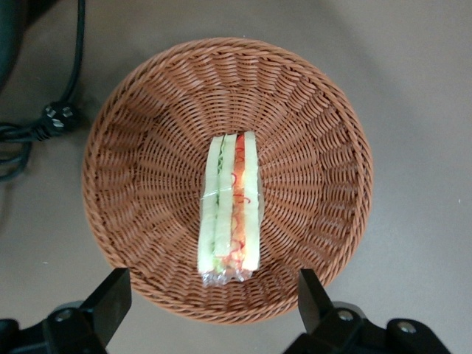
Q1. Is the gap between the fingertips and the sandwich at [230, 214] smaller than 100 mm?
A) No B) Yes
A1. B)

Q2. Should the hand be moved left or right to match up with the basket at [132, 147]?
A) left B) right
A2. A)

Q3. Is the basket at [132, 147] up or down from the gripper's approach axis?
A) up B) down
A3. A)

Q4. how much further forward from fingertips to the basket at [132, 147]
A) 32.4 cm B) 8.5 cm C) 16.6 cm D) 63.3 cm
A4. C)

